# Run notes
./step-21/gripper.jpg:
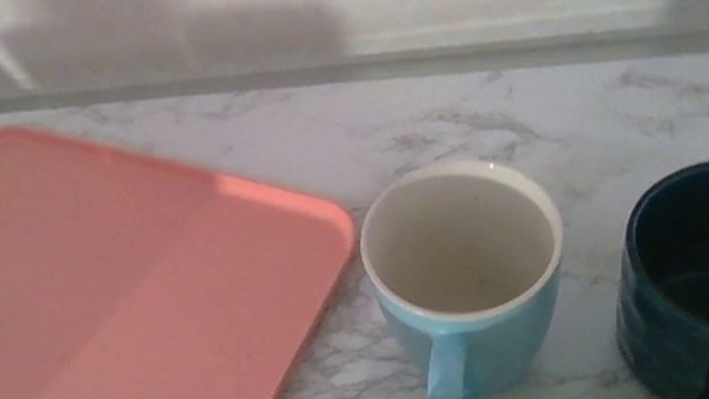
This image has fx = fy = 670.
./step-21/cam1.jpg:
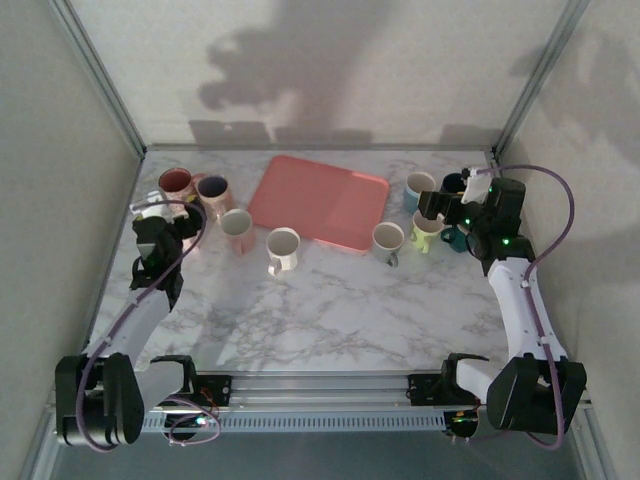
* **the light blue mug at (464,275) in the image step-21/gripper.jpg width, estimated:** 8 centimetres
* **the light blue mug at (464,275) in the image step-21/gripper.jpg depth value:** 33 centimetres
